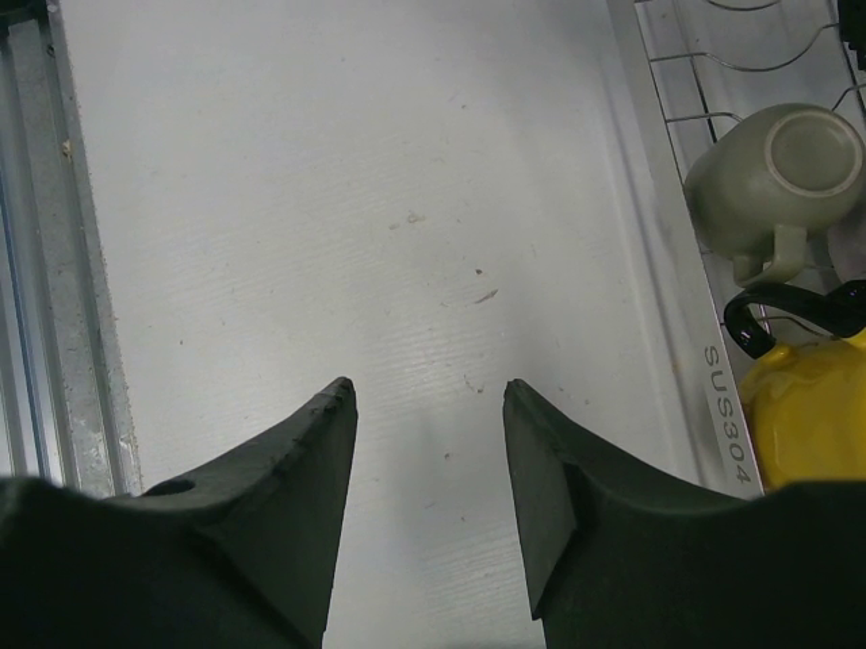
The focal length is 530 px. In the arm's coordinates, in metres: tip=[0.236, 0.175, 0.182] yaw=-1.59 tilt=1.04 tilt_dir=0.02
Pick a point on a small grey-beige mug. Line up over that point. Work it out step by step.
Small grey-beige mug: pixel (782, 176)
Where the gripper would land: (449, 401)
Offset right in the picture ≈ 0.145 m
Offset up in the picture ≈ 0.093 m
Picture right, in the arm's axes = (cos(yaw), sin(yaw)) = (cos(-1.59), sin(-1.59)) = (-0.019, -1.000)
Picture up, in the arm's axes = (-sin(yaw), cos(yaw)) = (1.000, -0.019)
Move = offset right × picture right + offset up × picture up = 0.145 × (-0.019, -1.000) + 0.093 × (1.000, -0.019) = (0.090, -0.147) m
New position = tip + move = (0.236, 0.175) + (0.090, -0.147) = (0.326, 0.028) m
Distance to move = √(0.090² + (-0.147)²) = 0.172 m
Lined up already (within 0.02 m)? 0.172 ≥ 0.02, so no
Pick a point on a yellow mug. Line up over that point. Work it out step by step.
Yellow mug: pixel (801, 392)
Where the gripper would land: (449, 401)
Offset right in the picture ≈ 0.144 m
Offset up in the picture ≈ 0.002 m
Picture right, in the arm's axes = (cos(yaw), sin(yaw)) = (cos(-1.59), sin(-1.59)) = (-0.019, -1.000)
Picture up, in the arm's axes = (-sin(yaw), cos(yaw)) = (1.000, -0.019)
Move = offset right × picture right + offset up × picture up = 0.144 × (-0.019, -1.000) + 0.002 × (1.000, -0.019) = (-0.001, -0.144) m
New position = tip + move = (0.236, 0.175) + (-0.001, -0.144) = (0.235, 0.031) m
Distance to move = √((-0.001)² + (-0.144)²) = 0.144 m
Lined up already (within 0.02 m)? 0.144 ≥ 0.02, so no
